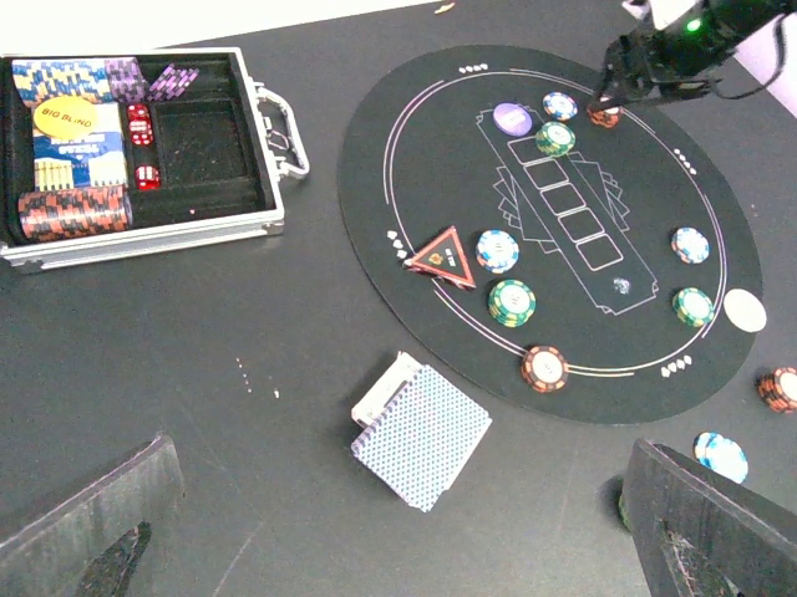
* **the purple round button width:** 4.8 centimeters.
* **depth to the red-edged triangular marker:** 44.9 centimeters.
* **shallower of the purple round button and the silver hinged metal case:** The silver hinged metal case.
